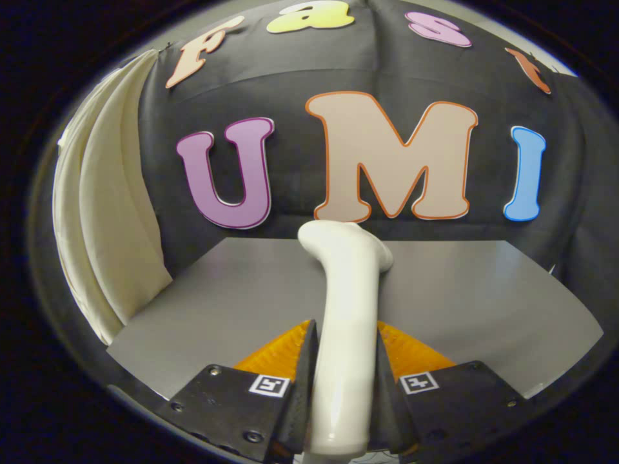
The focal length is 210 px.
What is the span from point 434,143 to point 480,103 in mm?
199

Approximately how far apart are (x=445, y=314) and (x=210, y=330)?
19.6cm

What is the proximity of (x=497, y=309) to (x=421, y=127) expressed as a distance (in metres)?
0.401

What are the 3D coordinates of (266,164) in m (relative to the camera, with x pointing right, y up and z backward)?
(-0.096, 0.165, -0.429)

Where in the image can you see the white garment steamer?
(347,290)

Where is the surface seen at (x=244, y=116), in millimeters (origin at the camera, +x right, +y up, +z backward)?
(-157, 288, -385)

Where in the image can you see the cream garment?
(115, 258)

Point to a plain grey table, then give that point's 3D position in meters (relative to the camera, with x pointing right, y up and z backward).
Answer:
(476, 290), at (0.158, -0.064, -0.148)

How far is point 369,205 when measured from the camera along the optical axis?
0.431m

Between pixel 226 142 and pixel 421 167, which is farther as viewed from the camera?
pixel 226 142

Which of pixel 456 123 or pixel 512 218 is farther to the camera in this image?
pixel 512 218

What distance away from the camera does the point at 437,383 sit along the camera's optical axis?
50 millimetres

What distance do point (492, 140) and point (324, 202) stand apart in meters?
0.442

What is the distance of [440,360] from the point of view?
73mm

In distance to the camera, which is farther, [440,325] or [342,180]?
[342,180]

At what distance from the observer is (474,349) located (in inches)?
3.47

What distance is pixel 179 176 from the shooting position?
47.4 cm

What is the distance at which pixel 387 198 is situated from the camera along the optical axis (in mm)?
417

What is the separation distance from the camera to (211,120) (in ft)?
1.295

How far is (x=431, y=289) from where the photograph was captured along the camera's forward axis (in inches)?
6.56
